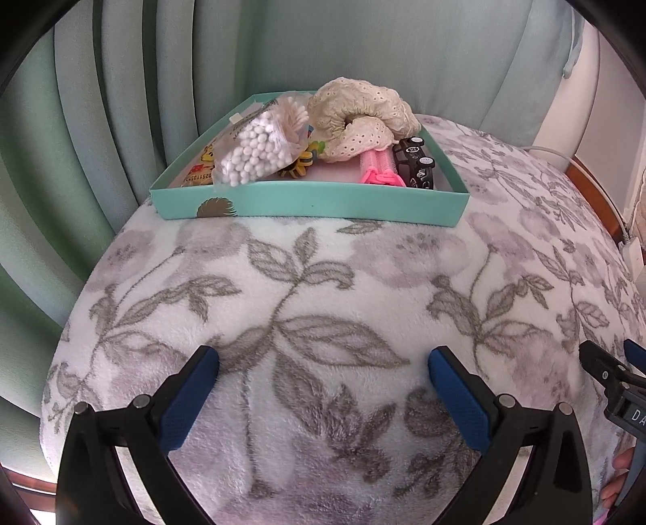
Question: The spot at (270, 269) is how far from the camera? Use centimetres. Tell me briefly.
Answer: The depth is 13.6 cm.

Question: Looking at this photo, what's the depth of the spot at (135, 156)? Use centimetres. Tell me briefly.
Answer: About 16.5 cm.

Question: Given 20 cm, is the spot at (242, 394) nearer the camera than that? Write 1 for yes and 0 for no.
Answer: 1

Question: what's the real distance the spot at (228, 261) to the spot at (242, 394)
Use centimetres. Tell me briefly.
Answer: I'd say 7.8 cm.

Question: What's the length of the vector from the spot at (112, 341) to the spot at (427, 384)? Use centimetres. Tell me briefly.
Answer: approx 17.1 cm

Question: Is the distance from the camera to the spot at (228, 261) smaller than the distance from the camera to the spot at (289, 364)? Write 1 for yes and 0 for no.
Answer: 0

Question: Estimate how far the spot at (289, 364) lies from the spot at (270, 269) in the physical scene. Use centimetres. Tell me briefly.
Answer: ~5.5 cm

